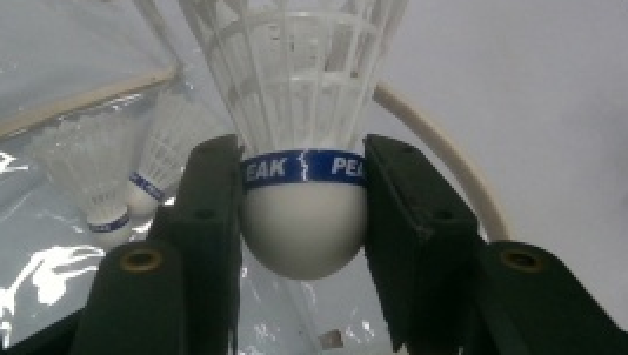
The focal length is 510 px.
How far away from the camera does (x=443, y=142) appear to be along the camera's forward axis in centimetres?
17.6

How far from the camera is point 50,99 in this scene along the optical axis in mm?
331

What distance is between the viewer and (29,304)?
29.6cm

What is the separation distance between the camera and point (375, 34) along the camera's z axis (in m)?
0.10

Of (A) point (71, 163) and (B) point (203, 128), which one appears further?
(B) point (203, 128)

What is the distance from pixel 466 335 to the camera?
79 millimetres

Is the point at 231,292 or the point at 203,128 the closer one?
the point at 231,292

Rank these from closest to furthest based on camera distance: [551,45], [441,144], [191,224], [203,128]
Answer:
1. [191,224]
2. [441,144]
3. [203,128]
4. [551,45]

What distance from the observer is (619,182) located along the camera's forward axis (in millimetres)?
518

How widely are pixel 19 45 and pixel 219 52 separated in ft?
1.02

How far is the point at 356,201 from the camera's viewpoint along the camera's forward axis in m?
0.10

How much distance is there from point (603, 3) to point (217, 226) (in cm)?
65.4

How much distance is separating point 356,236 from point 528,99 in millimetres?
462

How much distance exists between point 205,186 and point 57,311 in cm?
27.0

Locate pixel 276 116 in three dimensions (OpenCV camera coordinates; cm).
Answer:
(-0.7, -1.1, 9.5)

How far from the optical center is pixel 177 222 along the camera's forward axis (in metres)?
0.07

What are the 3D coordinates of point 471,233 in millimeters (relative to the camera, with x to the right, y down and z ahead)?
(22, 8, 78)

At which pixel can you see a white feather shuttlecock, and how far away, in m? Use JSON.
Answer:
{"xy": [299, 90], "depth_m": 0.094}
